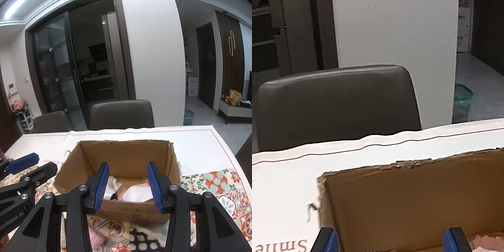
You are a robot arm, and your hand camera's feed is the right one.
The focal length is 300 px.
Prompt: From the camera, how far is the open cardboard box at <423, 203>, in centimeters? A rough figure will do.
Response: 31 centimeters.

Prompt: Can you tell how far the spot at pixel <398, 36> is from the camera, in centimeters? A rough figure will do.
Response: 137 centimeters.

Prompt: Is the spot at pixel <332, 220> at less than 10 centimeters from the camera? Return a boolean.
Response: False

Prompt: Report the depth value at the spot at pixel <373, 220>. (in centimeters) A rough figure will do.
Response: 32 centimeters.

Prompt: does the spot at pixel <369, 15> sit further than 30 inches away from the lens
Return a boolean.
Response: True

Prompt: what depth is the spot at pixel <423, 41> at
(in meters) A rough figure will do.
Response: 1.40 meters.

